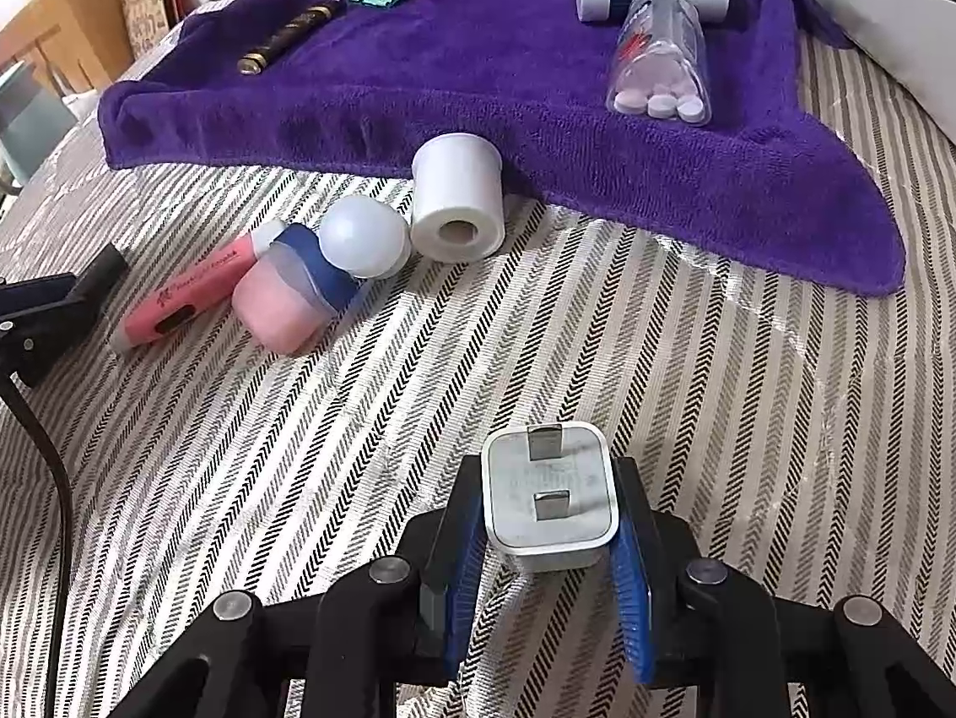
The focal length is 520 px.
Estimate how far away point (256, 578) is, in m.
0.116
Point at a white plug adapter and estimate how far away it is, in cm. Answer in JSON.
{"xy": [548, 498], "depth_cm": 9.8}
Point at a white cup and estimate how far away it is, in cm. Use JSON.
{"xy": [456, 198], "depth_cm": 14.3}
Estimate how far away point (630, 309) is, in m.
0.151
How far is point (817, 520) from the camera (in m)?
0.117
